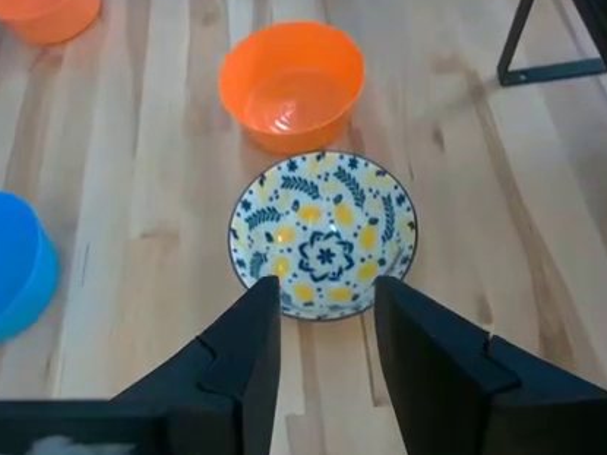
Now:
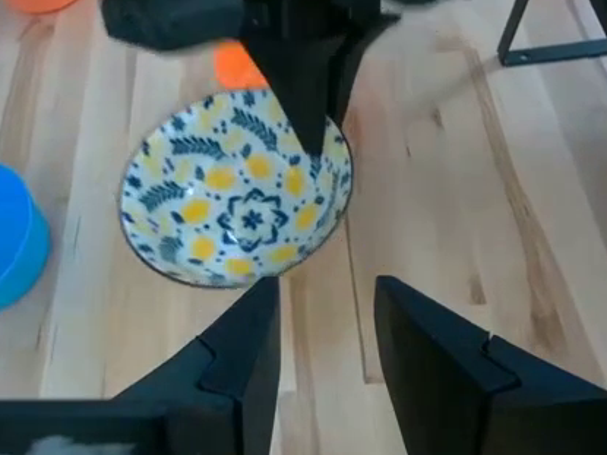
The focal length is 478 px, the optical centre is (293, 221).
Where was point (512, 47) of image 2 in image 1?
[511, 67]
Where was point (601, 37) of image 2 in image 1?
[598, 57]
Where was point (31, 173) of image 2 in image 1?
[40, 201]
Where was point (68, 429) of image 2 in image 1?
on the gripper
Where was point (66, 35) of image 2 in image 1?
[74, 65]
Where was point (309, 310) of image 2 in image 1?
[316, 333]
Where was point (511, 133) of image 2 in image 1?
[513, 153]
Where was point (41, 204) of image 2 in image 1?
[50, 231]
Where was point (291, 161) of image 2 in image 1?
moved
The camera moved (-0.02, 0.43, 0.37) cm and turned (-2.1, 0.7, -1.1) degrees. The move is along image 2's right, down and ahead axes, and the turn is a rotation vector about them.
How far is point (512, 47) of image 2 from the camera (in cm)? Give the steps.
In image 1: (511, 67)
Lens distortion: small
Corrected for the turn = (511, 67) rotated by (2.1, -0.7, 1.1) degrees = (510, 53)
Shift in y = 53 - 47 = 6 px, too small to triangulate
Depth ≈ 40.5 cm
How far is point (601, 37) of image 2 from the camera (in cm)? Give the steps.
In image 1: (598, 57)
Lens distortion: small
Corrected for the turn = (598, 57) rotated by (2.1, -0.7, 1.1) degrees = (597, 44)
Shift in y = 44 - 37 = 7 px, too small to triangulate
Depth ≈ 40.0 cm
